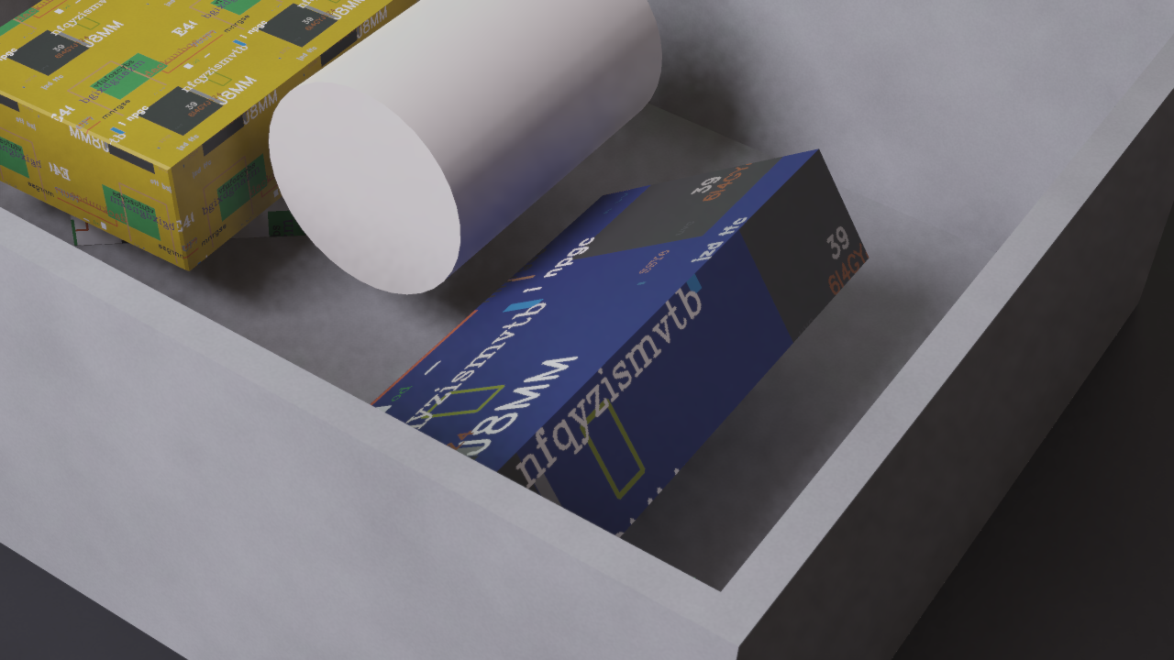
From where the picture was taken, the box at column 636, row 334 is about 0.492 metres away.
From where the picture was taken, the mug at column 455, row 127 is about 0.543 metres away.
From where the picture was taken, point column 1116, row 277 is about 0.583 metres away.
